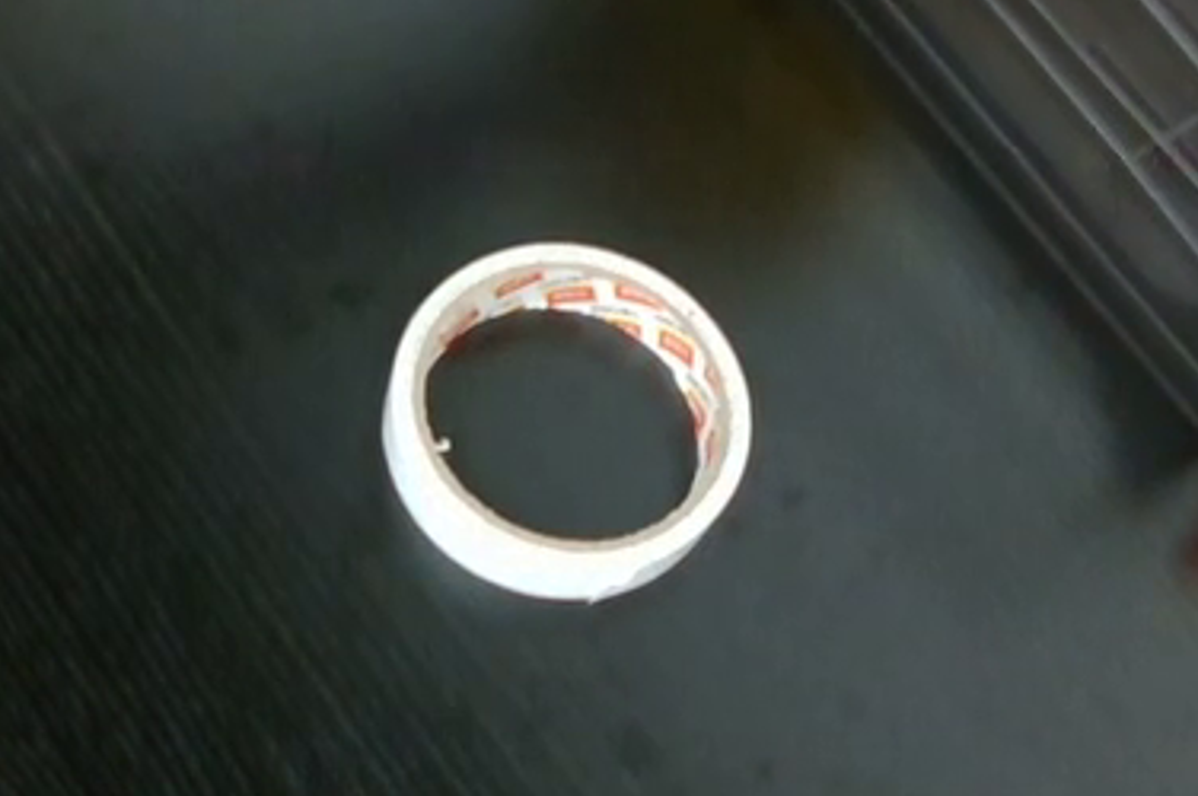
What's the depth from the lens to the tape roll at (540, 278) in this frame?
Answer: 52 centimeters
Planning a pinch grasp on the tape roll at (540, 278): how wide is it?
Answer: 9 centimeters
